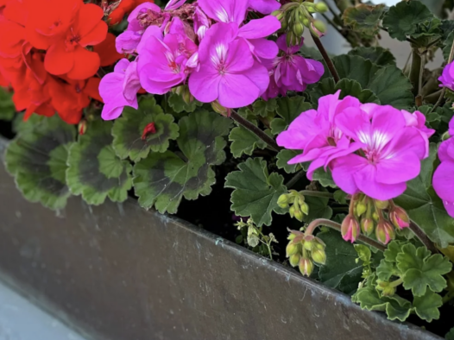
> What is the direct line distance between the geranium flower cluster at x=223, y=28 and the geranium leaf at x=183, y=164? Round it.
10 centimetres
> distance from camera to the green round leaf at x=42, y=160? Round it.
65 centimetres
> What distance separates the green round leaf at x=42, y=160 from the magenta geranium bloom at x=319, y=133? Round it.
19 centimetres
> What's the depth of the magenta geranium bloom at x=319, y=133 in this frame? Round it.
50 centimetres
